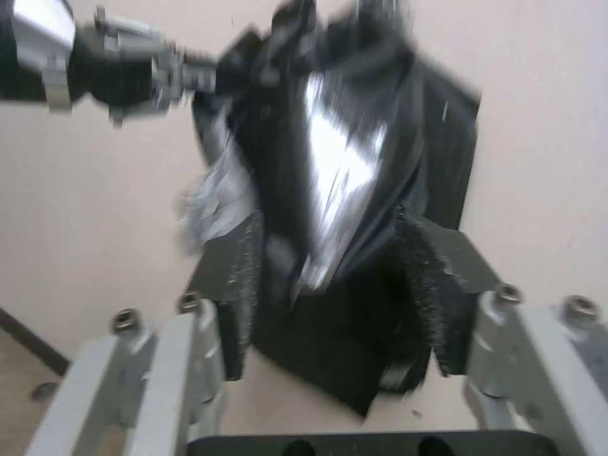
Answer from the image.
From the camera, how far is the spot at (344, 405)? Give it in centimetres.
The spot at (344, 405) sits about 35.1 cm away.
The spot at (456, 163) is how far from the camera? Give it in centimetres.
I'd say 26.2 cm.
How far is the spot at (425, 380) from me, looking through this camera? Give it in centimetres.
Somewhere near 31.8 cm.
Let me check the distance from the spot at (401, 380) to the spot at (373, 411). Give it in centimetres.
Close to 5.3 cm.
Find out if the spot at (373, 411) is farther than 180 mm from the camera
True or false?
True
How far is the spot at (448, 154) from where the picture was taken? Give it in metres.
It's roughly 0.262 m from the lens.
